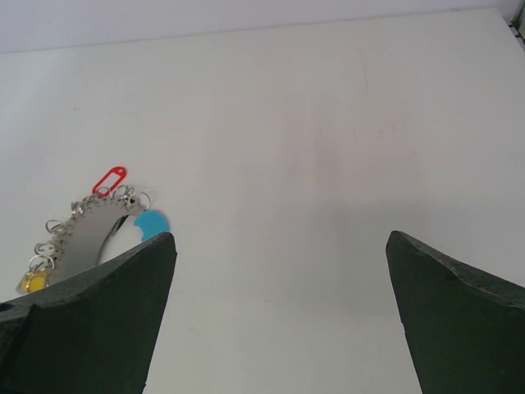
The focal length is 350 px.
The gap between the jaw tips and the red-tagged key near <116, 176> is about 35.0 cm.
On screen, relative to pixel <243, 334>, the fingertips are higher.
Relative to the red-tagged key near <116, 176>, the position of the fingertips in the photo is lower.
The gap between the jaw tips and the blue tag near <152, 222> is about 27.3 cm.
